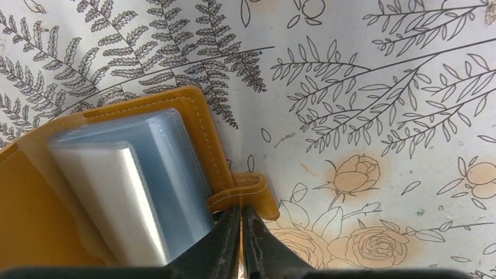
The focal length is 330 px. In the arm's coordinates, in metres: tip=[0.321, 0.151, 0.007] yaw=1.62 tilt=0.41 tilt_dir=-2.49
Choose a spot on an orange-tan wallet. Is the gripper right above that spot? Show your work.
Orange-tan wallet: at (5, 220)
Going straight down, the gripper lands at: (244, 206)
Error right in the picture: about -0.069 m
Error up in the picture: about 0.023 m (measured parallel to the ground, though from here the point appears below the landing spot)
Picture right, in the arm's axes = (cos(yaw), sin(yaw)) = (cos(1.62), sin(1.62)) = (-0.049, 0.999)
Picture up, in the arm's axes = (-sin(yaw), cos(yaw)) = (-0.999, -0.049)
Move = error right * picture right + error up * picture up = -0.069 * (-0.049, 0.999) + 0.023 * (-0.999, -0.049) = (-0.020, -0.070) m
Target = tip + move = (0.321, 0.151) + (-0.020, -0.070) = (0.301, 0.081) m
Distance to move = sqrt((-0.020)^2 + (-0.070)^2) = 0.073 m
Lined up (within 0.02 m)? 0.073 >= 0.02, so no
